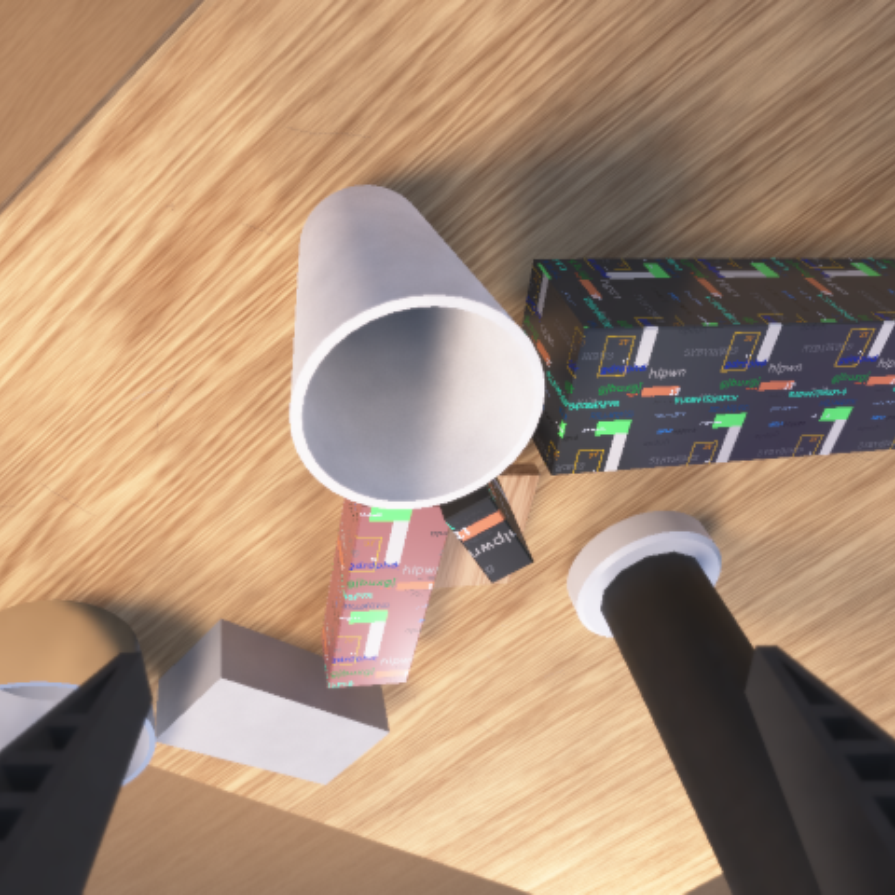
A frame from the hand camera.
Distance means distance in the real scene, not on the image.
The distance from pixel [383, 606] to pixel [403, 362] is 14 cm.
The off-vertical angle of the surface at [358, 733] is 89°.
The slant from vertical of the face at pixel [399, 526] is 90°.
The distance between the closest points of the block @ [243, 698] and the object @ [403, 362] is 19 cm.
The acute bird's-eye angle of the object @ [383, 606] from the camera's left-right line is 78°.
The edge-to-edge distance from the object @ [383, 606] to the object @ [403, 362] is 7 cm.
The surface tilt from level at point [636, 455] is 0°.
